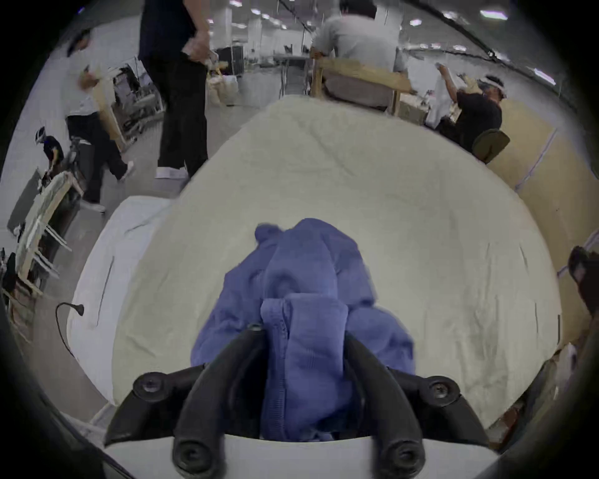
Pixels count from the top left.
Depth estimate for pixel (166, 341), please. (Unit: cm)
15.0

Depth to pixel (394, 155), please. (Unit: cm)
40.8

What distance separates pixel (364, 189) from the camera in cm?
31.1

